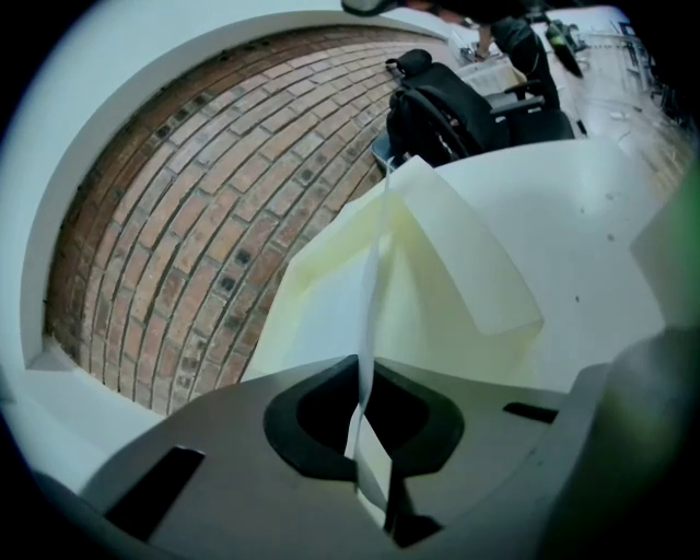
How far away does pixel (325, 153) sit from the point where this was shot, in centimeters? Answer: Looks like 44.2 centimeters.
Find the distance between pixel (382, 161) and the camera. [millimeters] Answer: About 524 millimeters.
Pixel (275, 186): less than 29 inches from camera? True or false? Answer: true
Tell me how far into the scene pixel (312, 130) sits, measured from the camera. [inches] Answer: It's about 15.9 inches away.
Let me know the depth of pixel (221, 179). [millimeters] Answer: The depth is 308 millimeters.
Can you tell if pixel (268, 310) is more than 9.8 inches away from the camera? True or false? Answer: true
